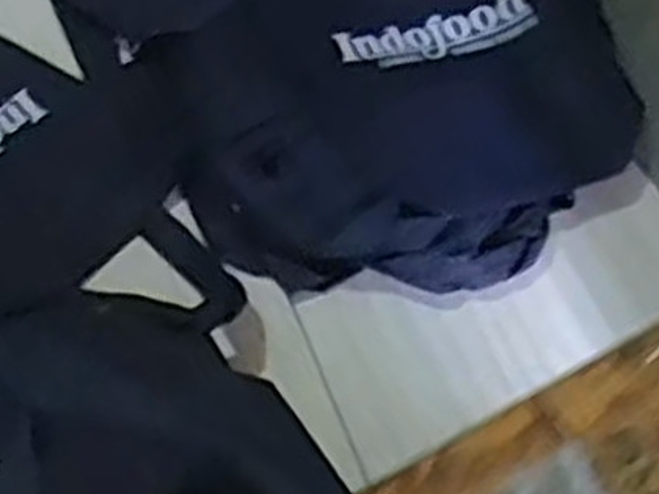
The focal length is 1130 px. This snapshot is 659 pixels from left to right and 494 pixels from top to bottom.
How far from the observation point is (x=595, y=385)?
0.508m

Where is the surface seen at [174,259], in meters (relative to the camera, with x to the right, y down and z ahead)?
(-0.142, 0.012, 1.033)

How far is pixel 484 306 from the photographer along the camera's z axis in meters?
1.049

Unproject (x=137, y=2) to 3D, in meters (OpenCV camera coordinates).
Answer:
(-0.205, -0.260, 1.199)

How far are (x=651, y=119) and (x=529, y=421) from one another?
25.76 inches

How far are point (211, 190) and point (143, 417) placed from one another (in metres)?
0.332

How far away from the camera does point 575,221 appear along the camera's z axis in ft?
3.550

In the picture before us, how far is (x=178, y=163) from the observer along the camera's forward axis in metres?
1.076

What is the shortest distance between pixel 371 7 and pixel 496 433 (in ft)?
2.319

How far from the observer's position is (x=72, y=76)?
1157mm

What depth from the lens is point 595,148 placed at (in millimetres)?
1107

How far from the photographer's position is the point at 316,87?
1.065 m

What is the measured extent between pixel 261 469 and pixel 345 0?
0.565 metres

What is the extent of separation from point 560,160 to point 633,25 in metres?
0.161

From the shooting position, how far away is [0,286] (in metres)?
1.013

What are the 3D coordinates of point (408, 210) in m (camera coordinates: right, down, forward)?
(0.071, -0.032, 1.017)

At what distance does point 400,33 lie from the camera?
1.137 metres

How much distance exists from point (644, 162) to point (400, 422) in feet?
1.244
